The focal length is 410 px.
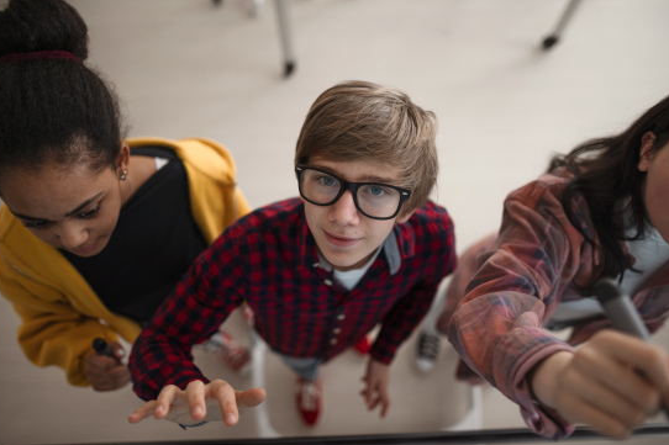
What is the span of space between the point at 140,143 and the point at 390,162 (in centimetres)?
59

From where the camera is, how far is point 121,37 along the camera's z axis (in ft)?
4.48

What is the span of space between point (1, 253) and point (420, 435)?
2.66 ft

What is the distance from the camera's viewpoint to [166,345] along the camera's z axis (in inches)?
28.3

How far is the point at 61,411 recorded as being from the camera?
898 mm

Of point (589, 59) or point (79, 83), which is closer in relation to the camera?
point (79, 83)

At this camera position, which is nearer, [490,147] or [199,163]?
[199,163]

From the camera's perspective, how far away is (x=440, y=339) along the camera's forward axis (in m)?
1.40

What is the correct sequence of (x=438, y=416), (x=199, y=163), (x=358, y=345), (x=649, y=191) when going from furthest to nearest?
(x=358, y=345) → (x=438, y=416) → (x=199, y=163) → (x=649, y=191)

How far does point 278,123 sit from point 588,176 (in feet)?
3.53

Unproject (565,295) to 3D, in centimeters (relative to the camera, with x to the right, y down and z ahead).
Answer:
(42, 13, 74)

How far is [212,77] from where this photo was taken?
1651 millimetres

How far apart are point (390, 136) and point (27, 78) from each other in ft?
1.72

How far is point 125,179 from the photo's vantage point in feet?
2.62

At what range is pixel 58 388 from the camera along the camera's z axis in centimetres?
102

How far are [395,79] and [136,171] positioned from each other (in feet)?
3.77

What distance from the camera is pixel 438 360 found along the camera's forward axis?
137 cm

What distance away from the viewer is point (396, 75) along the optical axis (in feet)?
5.43

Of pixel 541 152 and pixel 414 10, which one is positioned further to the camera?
pixel 414 10

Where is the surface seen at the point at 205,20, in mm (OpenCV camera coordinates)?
(-578, -909, 1807)

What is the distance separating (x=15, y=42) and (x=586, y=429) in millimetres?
918

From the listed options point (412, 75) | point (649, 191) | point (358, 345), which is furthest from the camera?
point (412, 75)

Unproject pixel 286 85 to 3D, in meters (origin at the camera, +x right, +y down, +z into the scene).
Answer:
(-0.19, -0.55, 1.63)
